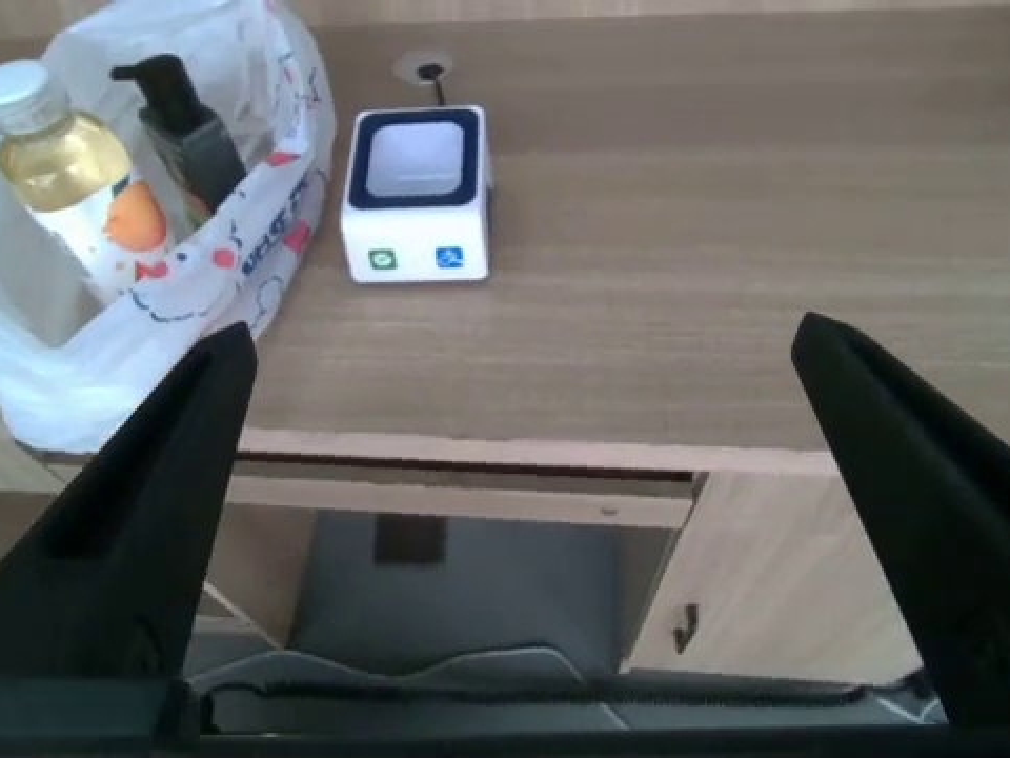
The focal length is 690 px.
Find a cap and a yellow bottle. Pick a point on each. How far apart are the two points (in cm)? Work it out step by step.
Cap: at (22, 102), depth ≈ 33.0 cm
Yellow bottle: at (64, 165), depth ≈ 35.5 cm
Difference in the image plane ≈ 2.4 cm
Depth difference = 35.5 − 33.0 = 2.5 cm
Distance = √(difference in the image plane² + depth difference²) = √(2.4² + 2.5²) = 3.5 cm
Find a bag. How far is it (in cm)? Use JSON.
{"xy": [78, 358], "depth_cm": 34.4}
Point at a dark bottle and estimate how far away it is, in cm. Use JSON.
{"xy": [190, 137], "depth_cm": 44.0}
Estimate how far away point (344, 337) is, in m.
0.456
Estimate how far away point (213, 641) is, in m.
1.049
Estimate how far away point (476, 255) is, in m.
0.455
